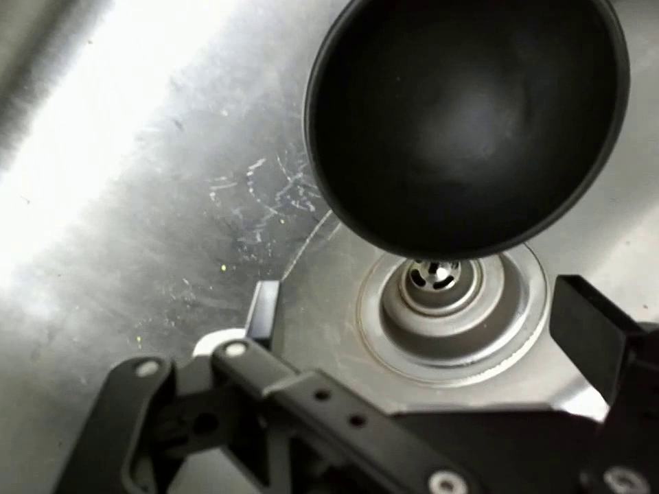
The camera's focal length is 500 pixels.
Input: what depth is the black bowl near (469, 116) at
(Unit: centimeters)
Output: 23.3 cm.
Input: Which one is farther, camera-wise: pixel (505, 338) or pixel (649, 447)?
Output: Pixel (505, 338).
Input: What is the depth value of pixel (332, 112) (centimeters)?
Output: 20.2 cm.
